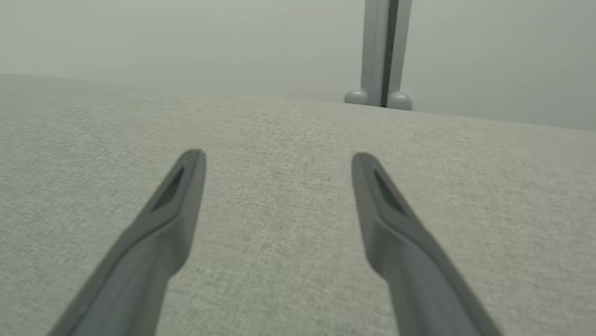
Compute the depth of the spot at pixel (268, 187) in camera coordinates. Tell me briefly.
About 23.0 centimetres from the camera.
Compute the depth of the spot at pixel (102, 102) in camera coordinates. Tell me briefly.
About 36.0 centimetres from the camera.
Compute the depth of the spot at pixel (7, 83) in camera coordinates. Tell me briefly.
About 43.4 centimetres from the camera.
Compute the depth of the spot at pixel (506, 78) in camera coordinates. Tell me briefly.
About 53.6 centimetres from the camera.
Compute the depth of the spot at pixel (257, 145) in camera coordinates. Tell me briefly.
About 27.4 centimetres from the camera.
